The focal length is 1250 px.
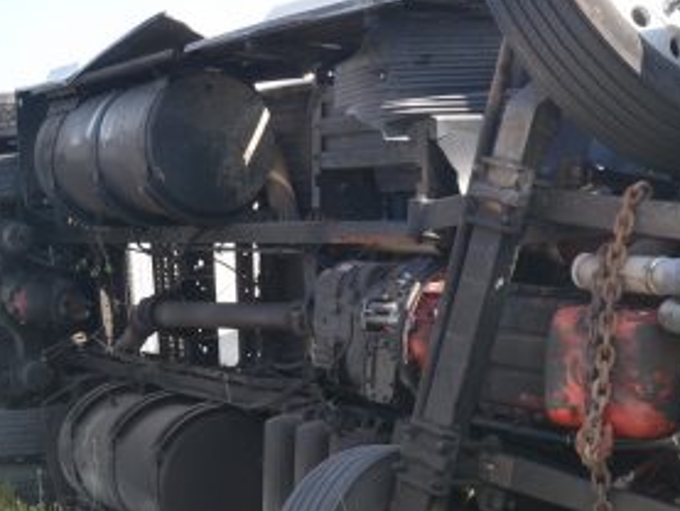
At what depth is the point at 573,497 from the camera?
318cm

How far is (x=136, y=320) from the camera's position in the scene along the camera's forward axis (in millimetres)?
6435

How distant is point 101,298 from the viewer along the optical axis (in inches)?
289

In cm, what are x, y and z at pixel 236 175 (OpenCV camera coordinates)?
(-44, -34, 552)

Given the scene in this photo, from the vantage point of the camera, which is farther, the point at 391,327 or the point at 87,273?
the point at 87,273

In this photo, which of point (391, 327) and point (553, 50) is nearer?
point (553, 50)

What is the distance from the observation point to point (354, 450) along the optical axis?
3695mm

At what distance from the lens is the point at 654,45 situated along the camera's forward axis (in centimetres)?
317

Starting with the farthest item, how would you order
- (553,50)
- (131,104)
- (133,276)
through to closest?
1. (133,276)
2. (131,104)
3. (553,50)

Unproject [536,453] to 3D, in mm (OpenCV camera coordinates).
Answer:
(573, 577, 3590)

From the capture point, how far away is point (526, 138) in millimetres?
3374

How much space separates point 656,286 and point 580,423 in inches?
17.9

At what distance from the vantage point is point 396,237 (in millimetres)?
4317

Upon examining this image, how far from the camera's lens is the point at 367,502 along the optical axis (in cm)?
352

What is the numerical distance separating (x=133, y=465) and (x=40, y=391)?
1.81 metres

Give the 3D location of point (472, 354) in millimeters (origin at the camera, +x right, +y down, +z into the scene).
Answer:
(363, 272, 3400)

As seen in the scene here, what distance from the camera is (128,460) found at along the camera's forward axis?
5460 mm

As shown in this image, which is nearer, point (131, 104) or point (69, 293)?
point (131, 104)

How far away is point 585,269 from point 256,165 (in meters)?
2.63

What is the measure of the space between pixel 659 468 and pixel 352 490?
0.87 meters

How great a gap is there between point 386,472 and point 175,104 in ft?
7.75

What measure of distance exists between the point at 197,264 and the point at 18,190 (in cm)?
129

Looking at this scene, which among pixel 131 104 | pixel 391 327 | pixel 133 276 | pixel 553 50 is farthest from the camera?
pixel 133 276
